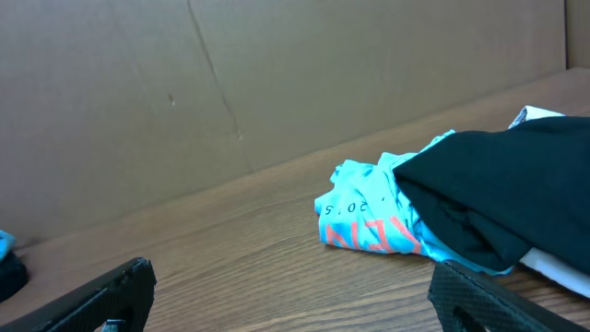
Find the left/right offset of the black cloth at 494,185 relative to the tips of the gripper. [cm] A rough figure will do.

right: 18cm

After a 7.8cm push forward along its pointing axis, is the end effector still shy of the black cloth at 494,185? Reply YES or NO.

YES

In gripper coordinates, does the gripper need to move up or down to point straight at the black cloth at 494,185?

down

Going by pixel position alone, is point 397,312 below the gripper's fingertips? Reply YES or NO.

YES

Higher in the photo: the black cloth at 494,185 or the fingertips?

the black cloth at 494,185

